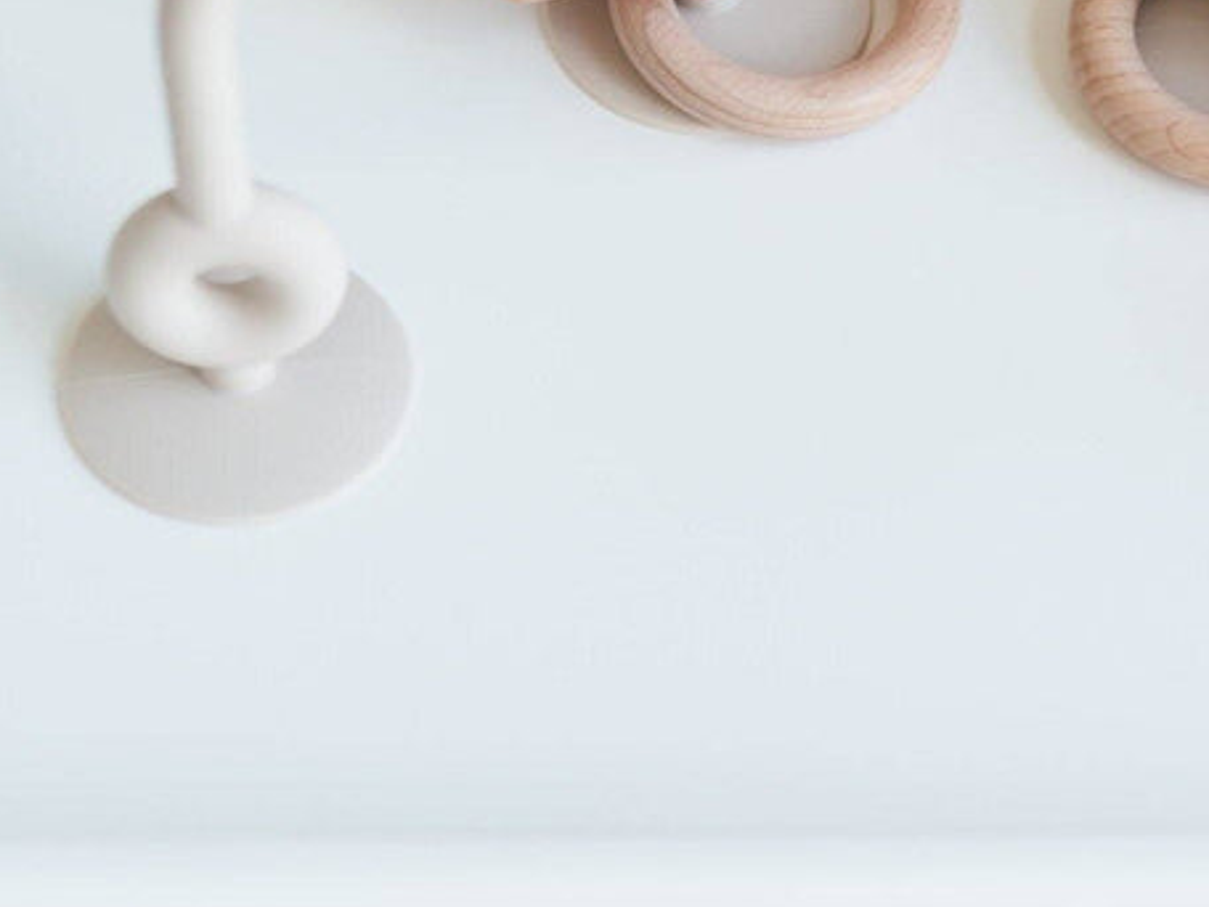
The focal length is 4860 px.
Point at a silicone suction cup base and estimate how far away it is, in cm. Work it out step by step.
Position in the image: (231, 430)
Endpoints: (67, 436), (412, 401)
Size in pixels = √((412 - 67)² + (436 - 401)²) = 347 px
True size ≈ 6.6 cm
Distance = focal length · true size / size in pixels = 4860 · 6.6 / 347 = 92.4 cm
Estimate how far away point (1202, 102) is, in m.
0.984
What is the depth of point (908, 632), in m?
0.910
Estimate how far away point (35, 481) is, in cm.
93.0
